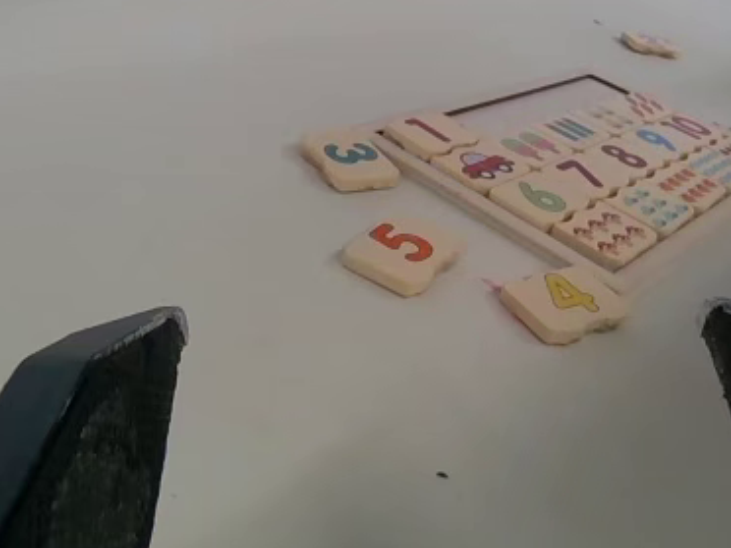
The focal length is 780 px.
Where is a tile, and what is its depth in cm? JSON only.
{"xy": [397, 254], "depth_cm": 23.8}
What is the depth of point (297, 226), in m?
0.25
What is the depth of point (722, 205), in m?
0.33
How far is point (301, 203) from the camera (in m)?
0.26
